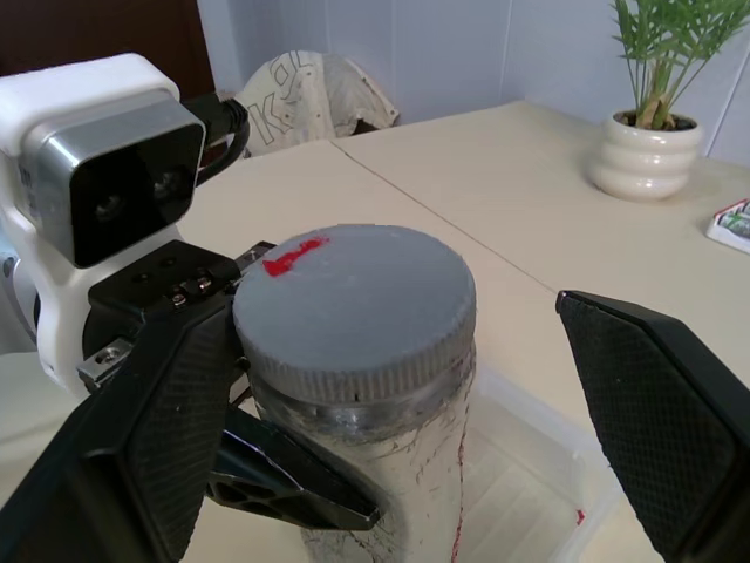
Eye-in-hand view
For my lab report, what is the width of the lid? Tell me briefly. To fit around the lid, the fingers should spread 1.9 inches.
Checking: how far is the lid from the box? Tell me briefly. The actual distance between the lid and the box is close to 8.0 inches.
